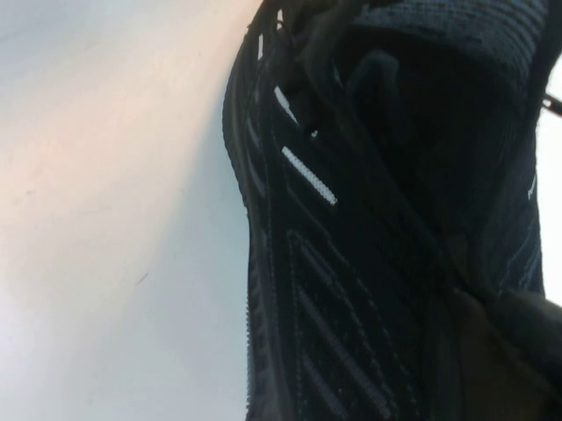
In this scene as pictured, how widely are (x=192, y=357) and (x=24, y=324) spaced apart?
0.237ft

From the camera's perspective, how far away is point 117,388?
231 millimetres

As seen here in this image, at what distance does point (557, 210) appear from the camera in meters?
0.280

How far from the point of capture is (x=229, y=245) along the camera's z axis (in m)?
0.248

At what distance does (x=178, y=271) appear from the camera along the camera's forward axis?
0.795 ft

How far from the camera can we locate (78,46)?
0.247 m

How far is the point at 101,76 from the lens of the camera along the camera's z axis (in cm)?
24.7

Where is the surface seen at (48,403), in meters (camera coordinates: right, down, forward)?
(-0.096, 0.076, 0.225)

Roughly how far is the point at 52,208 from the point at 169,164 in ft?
0.179

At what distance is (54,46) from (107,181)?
0.221 ft

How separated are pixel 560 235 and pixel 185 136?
198mm

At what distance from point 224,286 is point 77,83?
0.375 feet

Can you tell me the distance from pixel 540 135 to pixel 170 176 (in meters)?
0.193

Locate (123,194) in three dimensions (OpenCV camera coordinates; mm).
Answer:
(-70, -13, 242)

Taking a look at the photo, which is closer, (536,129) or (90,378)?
(90,378)

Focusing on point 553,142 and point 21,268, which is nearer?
point 21,268

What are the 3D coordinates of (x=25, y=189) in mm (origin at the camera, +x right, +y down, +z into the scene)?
(-110, -14, 235)

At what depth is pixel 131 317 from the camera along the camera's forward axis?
0.236 meters

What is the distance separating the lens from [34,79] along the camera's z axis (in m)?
0.241

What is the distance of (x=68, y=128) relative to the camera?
0.792ft
